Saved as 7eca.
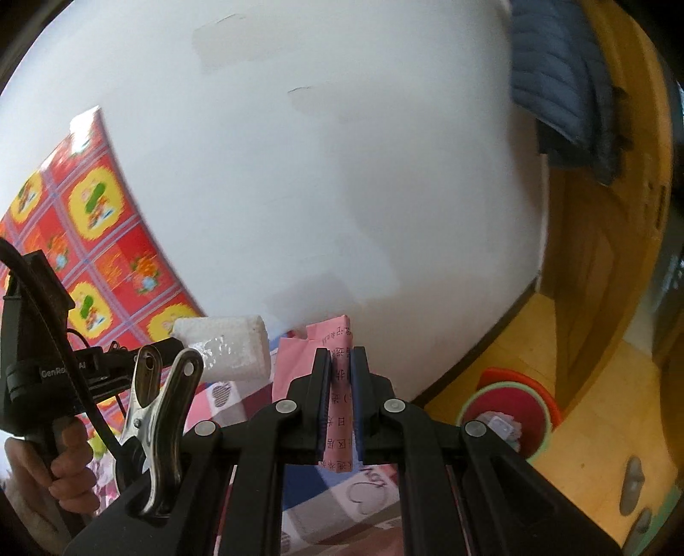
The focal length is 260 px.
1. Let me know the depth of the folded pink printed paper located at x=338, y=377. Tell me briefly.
Roughly 11.5 centimetres.
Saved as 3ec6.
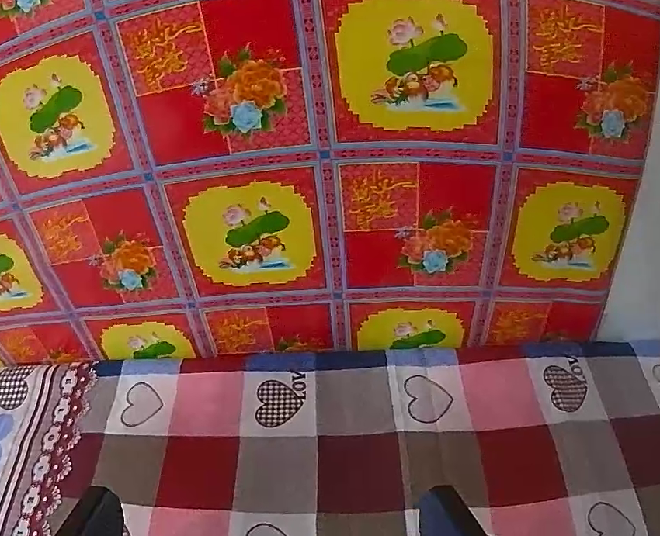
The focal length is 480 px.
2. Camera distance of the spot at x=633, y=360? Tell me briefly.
Maybe 47.0 centimetres.
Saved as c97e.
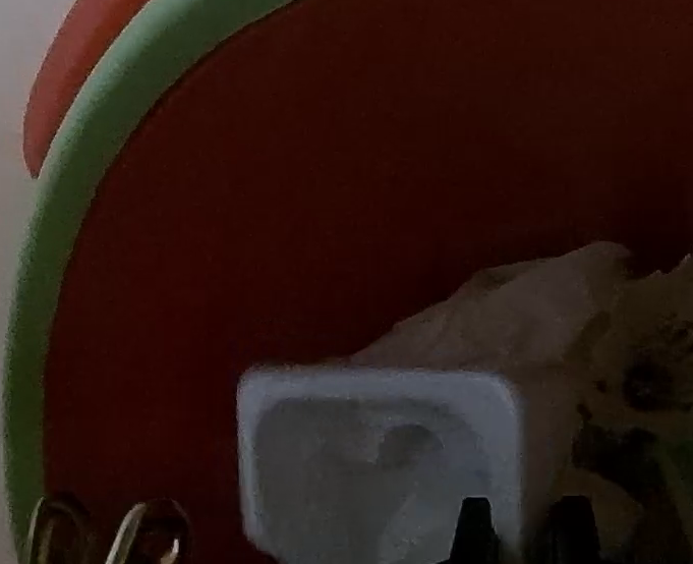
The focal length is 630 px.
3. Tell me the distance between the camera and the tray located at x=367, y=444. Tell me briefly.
Depth: 14.0 centimetres.
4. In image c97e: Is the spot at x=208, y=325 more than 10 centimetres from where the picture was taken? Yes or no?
Yes.
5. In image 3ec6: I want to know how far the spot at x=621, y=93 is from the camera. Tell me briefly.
The depth is 33.3 centimetres.
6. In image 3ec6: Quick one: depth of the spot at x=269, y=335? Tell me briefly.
About 50.9 centimetres from the camera.
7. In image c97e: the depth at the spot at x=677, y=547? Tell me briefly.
Its depth is about 12.9 centimetres.
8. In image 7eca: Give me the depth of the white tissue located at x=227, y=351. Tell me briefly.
16.8 centimetres, roughly.
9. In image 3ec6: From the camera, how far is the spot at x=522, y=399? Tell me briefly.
I'd say 44.2 centimetres.
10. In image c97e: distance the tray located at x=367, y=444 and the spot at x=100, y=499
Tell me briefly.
9.1 centimetres or so.
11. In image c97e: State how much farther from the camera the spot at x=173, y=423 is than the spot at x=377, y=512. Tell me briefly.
Something like 3.4 centimetres.
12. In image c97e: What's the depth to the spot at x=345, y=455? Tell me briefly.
The spot at x=345, y=455 sits about 14.2 centimetres away.
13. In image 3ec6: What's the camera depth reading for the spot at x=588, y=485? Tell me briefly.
Maybe 35.6 centimetres.
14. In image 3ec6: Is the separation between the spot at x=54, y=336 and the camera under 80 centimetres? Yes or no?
Yes.
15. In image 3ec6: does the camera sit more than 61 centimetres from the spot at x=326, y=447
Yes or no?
No.
